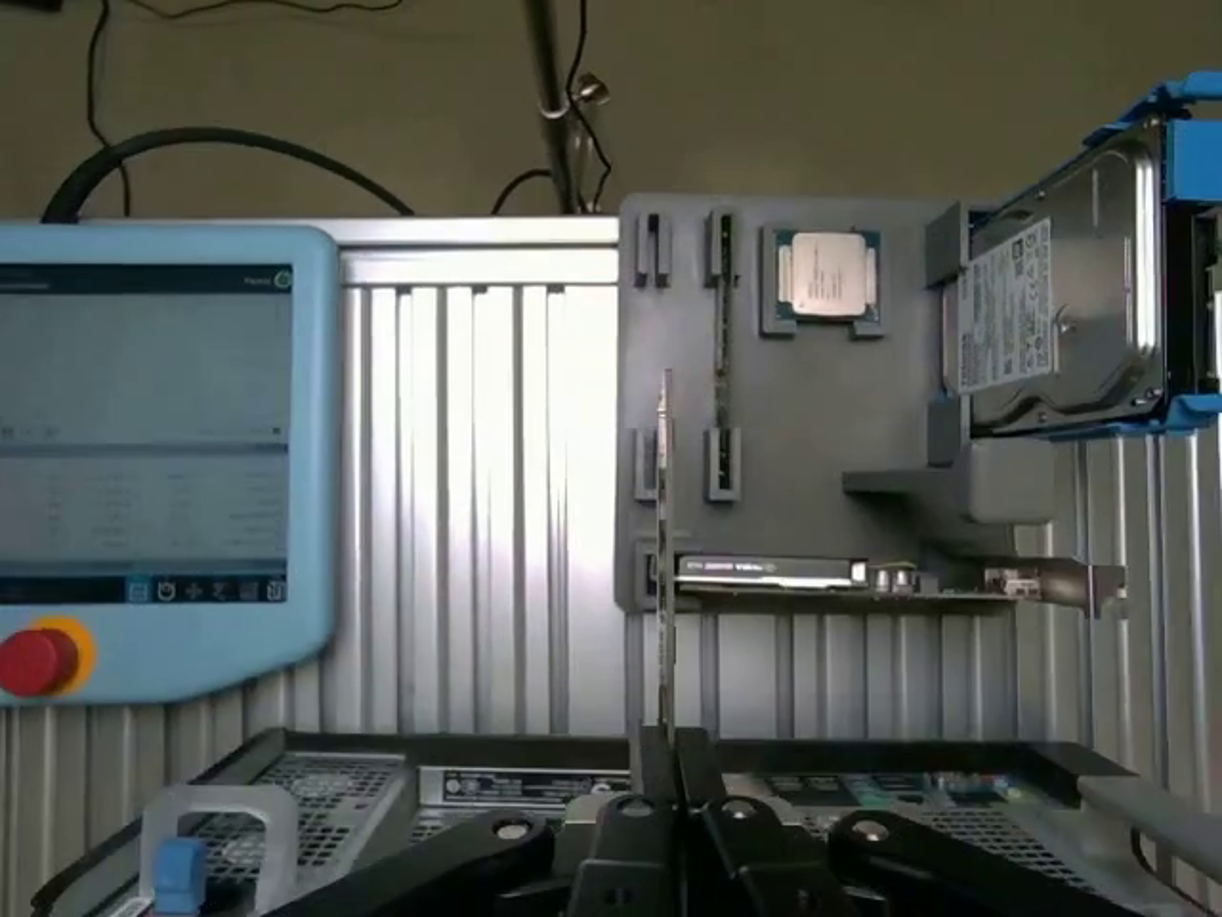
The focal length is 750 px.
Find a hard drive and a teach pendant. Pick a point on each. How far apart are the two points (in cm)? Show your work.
Hard drive: pixel (1062, 306), depth: about 28.7 cm
Teach pendant: pixel (151, 419), depth: about 36.0 cm
Gap across the image: about 39.8 cm
Depth gap = 36.0 - 28.7 = 7.3 cm
Straight-line distance = sqrt(gap across the image^2 + depth gap^2) = sqrt(39.8^2 + 7.3^2) = 40.5 cm
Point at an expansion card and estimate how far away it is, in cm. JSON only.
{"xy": [858, 574], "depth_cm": 31.4}
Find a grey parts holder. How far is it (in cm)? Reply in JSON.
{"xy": [800, 476], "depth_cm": 38.9}
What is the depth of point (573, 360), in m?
0.397
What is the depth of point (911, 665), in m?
0.394
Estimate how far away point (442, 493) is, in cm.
39.2
